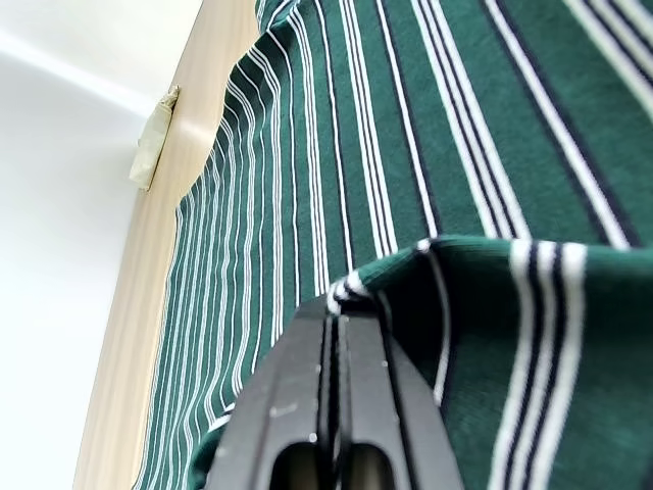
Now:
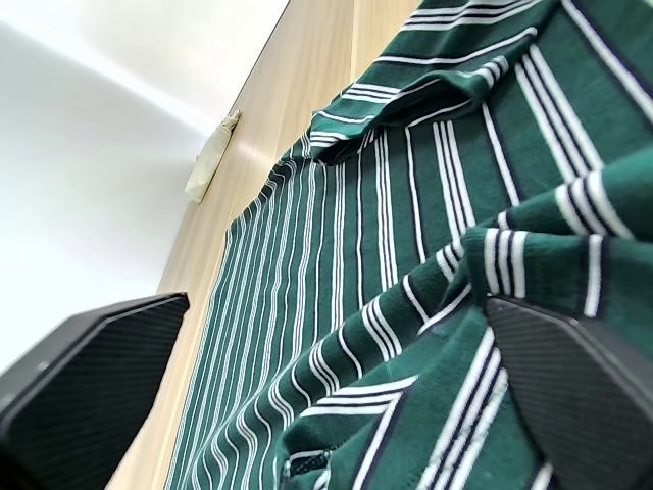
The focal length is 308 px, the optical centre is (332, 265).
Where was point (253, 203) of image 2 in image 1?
[199, 178]
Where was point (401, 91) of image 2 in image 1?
moved
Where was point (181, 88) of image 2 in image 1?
[112, 68]
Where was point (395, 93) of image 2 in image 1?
moved
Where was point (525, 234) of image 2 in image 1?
moved
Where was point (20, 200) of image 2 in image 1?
out of view
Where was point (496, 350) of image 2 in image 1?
moved
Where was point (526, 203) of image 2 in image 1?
moved
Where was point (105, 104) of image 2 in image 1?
[31, 93]
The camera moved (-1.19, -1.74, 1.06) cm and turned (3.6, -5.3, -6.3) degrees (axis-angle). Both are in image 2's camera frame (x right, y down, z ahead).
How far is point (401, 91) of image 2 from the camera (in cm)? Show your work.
In image 1: it moved, so can't triangulate
Depth ≈ 17.1 cm
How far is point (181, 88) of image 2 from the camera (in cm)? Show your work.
In image 1: (112, 68)
Lens distortion: small
Corrected for the turn = (112, 68) rotated by (-3.6, 5.3, 6.3) degrees = (179, 85)
Disparity in y = 85 - 88 = -3 px, too small to triangulate
Depth ≈ 80.6 cm
